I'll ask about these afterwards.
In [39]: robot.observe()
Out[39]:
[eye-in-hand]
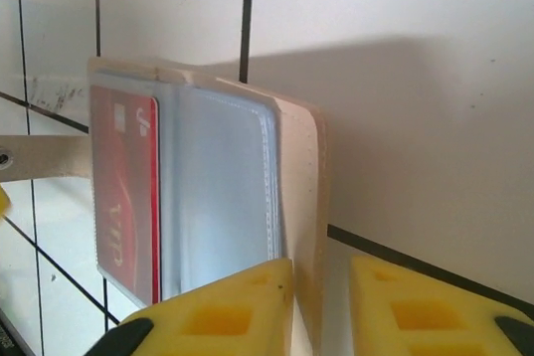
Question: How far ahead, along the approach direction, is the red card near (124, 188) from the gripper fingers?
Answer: The forward distance from the fingertips along the tool axis to the red card near (124, 188) is 6.3 centimetres.

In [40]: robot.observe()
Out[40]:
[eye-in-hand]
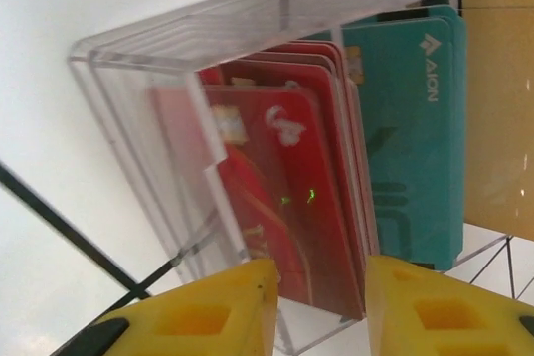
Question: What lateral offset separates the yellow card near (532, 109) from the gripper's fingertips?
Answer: The off-center distance of the yellow card near (532, 109) from the gripper centerline is 6.5 centimetres right.

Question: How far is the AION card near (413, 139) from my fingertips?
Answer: The AION card near (413, 139) lies roughly 4.6 centimetres from the fingertips.

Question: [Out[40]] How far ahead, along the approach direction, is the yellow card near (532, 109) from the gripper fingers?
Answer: Ignoring sideways offset, the yellow card near (532, 109) is ahead of the fingertips along the tool axis by 4.2 centimetres.

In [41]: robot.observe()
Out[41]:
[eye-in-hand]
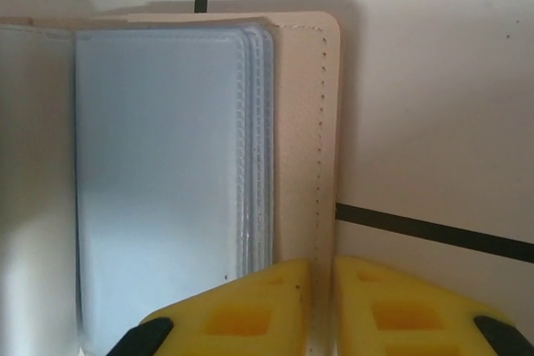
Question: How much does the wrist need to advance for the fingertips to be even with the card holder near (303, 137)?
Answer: Moving straight along its axis, the tool tip reaches the level of the card holder near (303, 137) after 0.9 centimetres.

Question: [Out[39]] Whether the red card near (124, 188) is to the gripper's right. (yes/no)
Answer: No.

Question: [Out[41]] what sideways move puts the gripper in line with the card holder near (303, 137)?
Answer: Compared with the fingertips, the card holder near (303, 137) sits off to the side by 0.4 centimetres left.

